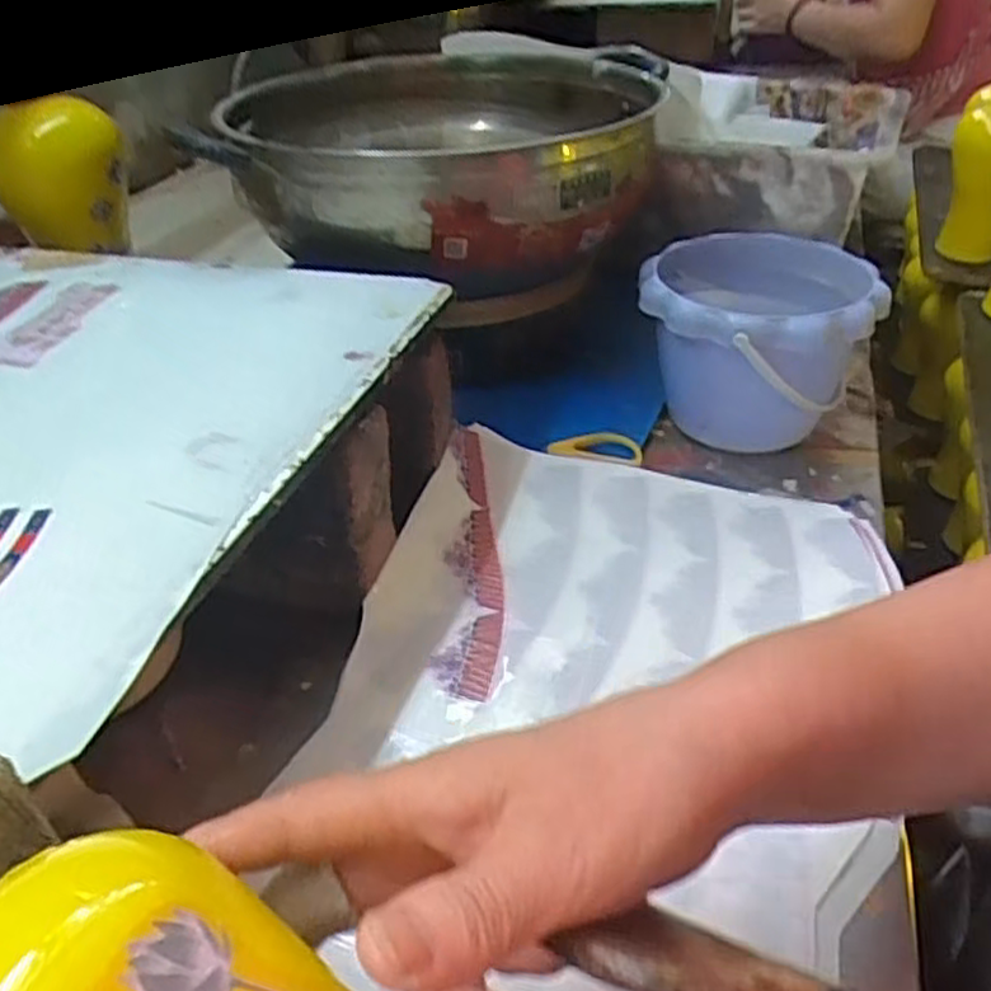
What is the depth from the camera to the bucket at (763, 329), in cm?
59.7
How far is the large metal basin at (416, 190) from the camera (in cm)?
67.1
